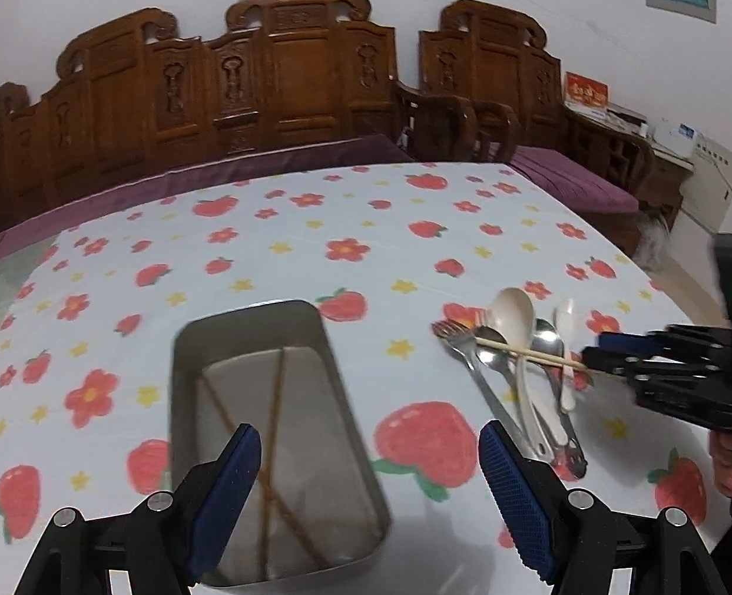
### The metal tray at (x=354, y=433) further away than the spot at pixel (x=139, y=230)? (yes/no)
No

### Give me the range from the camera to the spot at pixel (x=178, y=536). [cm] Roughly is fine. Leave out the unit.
6

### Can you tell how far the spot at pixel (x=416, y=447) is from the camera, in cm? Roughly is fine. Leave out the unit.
25

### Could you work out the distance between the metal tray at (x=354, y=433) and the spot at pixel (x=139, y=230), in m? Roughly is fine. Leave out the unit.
0.51

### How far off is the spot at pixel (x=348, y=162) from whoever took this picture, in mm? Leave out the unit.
1061

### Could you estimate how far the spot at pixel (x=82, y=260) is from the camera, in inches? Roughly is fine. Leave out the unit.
18

